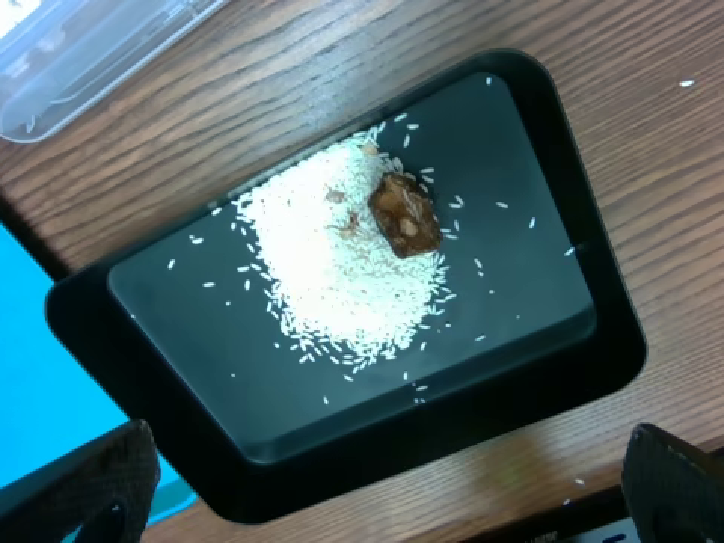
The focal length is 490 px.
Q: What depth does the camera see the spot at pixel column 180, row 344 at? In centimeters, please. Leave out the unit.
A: 30.6
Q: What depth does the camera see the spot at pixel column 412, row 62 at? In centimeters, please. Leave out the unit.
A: 23.6
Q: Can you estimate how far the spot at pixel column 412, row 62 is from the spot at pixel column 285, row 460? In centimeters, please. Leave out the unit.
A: 26.0
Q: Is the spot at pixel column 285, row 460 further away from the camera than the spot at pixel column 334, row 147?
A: Yes
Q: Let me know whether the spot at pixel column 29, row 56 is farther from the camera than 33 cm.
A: No
